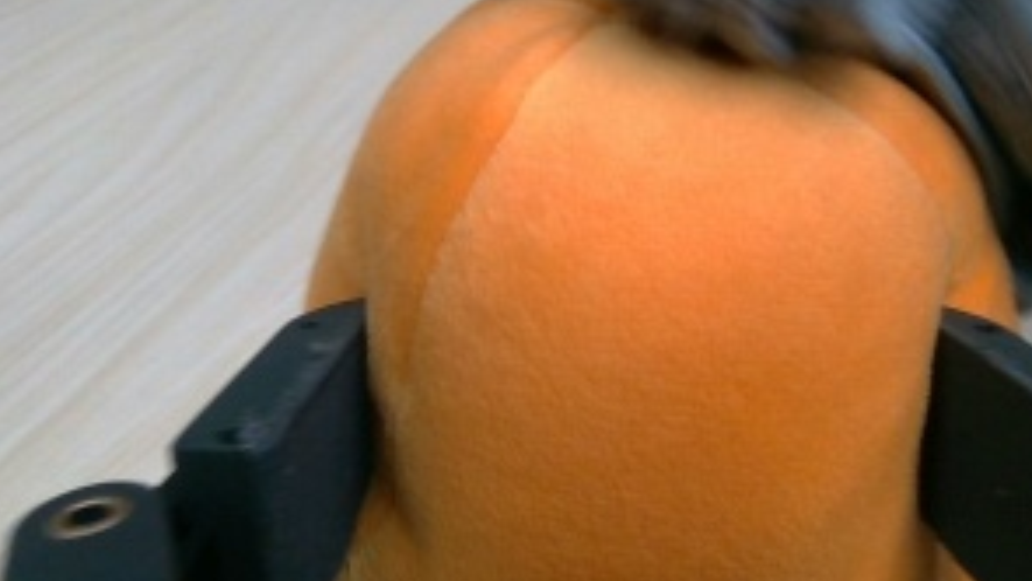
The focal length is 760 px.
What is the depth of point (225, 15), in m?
0.358
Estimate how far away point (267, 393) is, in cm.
7.3
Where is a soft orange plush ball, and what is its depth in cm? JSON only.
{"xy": [655, 243], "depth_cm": 7.4}
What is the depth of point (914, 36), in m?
0.089
